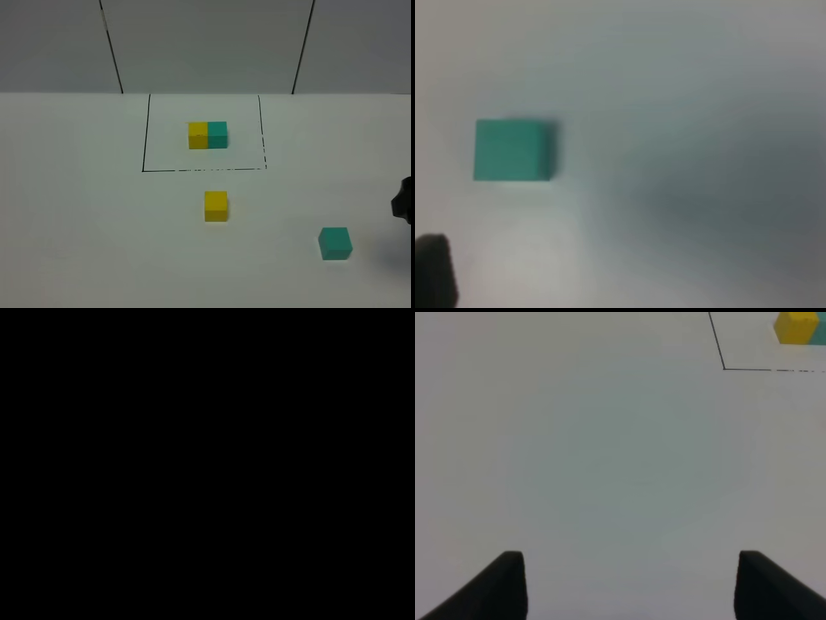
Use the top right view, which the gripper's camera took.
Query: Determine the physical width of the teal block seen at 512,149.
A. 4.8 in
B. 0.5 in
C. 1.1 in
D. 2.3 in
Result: D
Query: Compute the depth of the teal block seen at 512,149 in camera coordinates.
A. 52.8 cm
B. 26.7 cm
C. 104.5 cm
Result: B
